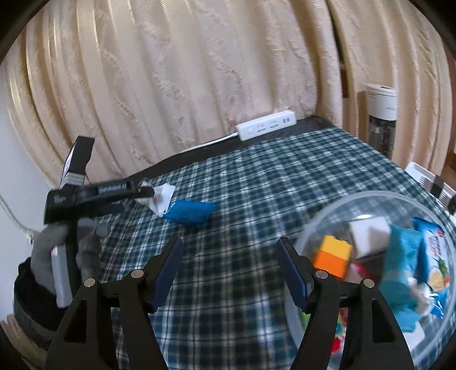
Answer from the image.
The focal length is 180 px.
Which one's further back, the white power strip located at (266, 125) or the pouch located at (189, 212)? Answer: white power strip
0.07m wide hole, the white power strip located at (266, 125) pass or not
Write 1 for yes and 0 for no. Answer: 1
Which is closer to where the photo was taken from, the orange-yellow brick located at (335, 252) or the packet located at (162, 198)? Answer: orange-yellow brick
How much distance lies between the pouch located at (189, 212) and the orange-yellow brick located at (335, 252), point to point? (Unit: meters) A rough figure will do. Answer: 0.22
